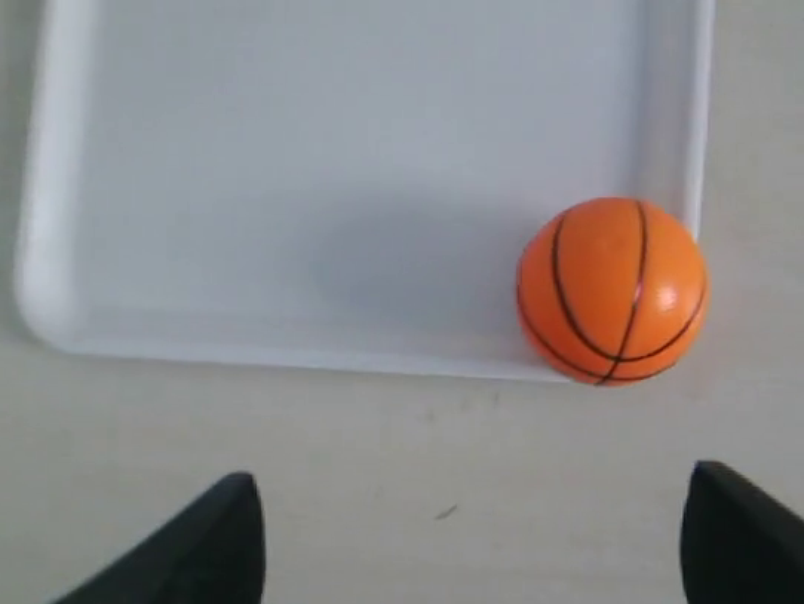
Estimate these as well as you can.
Query: The orange ball at (610, 293) won't move. To reach it, does the white tray at (298, 178) go up or down in the image?
(a) up
(b) down
Result: b
Query: Imagine someone sliding the orange ball at (610, 293) over to the white tray at (298, 178). Right or left, in the image?
(a) right
(b) left
Result: b
Query: Given a 8.5 cm finger opening, is the orange ball at (610, 293) too wide?
(a) Yes
(b) No
Result: b
